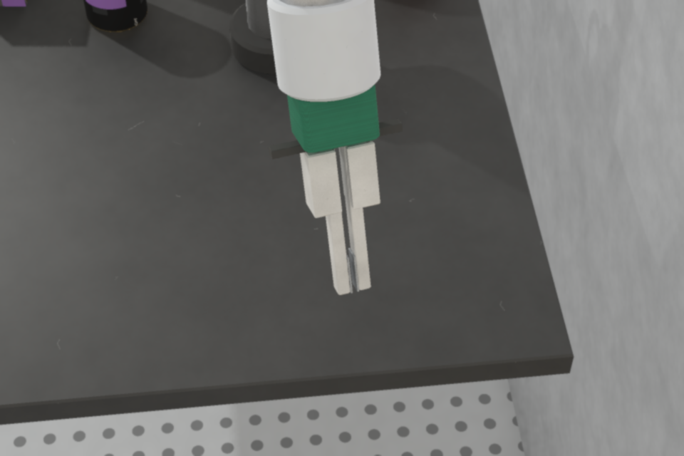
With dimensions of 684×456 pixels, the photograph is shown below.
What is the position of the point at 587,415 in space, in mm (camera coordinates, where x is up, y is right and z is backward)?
(-246, 321, -1705)

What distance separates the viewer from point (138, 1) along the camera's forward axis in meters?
1.379

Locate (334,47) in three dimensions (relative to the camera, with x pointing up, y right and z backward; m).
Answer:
(0.111, -0.005, -0.797)

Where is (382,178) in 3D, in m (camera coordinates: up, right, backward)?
(0.048, 0.039, -1.262)

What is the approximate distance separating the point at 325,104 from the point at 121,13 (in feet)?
1.999

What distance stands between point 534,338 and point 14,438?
1271mm

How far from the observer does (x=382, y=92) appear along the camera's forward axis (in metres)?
1.338

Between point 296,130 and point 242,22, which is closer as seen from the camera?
point 296,130

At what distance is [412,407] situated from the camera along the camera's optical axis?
2202 mm

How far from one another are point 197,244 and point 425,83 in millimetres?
309

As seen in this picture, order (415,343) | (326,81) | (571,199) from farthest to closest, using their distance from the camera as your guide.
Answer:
(571,199)
(415,343)
(326,81)

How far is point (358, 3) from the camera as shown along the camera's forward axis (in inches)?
31.26

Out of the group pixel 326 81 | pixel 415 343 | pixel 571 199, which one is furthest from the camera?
pixel 571 199

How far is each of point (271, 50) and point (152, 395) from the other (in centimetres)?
40.2

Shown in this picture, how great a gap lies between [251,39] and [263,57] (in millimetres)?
24

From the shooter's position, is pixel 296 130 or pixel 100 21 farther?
pixel 100 21

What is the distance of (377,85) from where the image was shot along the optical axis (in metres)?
1.345

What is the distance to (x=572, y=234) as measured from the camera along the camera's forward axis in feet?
5.596

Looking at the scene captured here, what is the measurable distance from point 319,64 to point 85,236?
483 millimetres

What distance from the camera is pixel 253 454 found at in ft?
7.033

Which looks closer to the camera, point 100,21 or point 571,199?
point 100,21

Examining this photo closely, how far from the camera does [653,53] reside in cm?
131.6

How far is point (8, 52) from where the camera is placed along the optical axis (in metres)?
1.376
